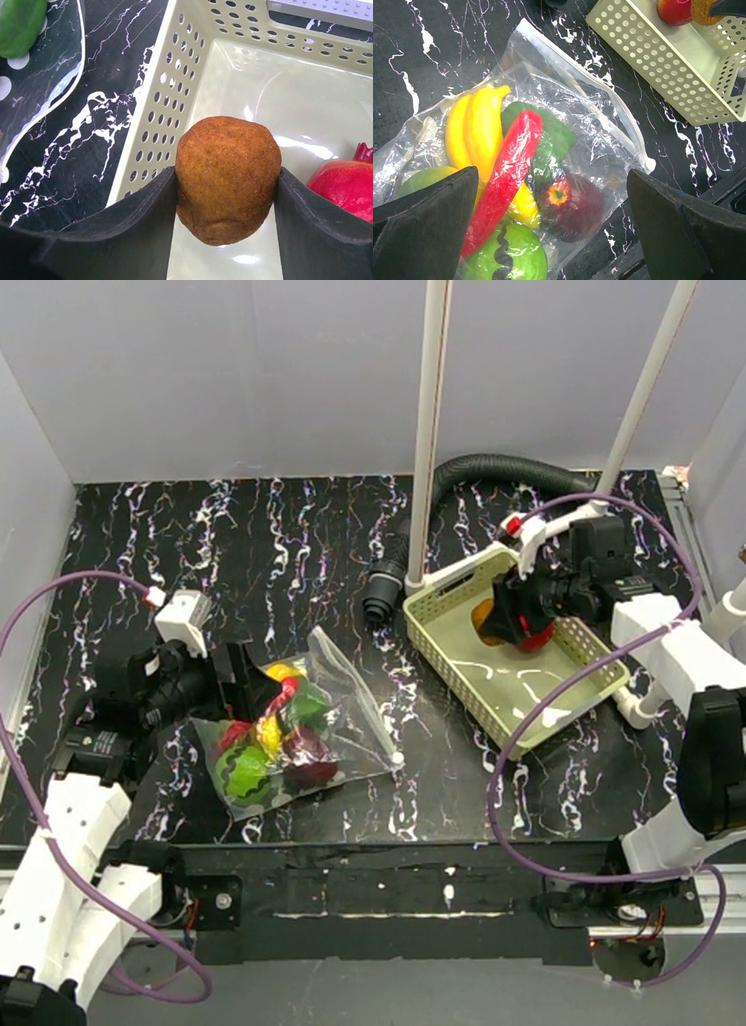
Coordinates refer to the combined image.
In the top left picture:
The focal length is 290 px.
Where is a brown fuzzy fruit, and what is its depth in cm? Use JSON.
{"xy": [228, 165], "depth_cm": 12.6}
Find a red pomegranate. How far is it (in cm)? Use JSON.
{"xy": [360, 192], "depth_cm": 18.0}
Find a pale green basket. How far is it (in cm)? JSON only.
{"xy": [332, 8], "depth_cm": 17.7}
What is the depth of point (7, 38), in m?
0.279
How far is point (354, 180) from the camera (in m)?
0.184
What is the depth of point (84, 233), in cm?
6.7
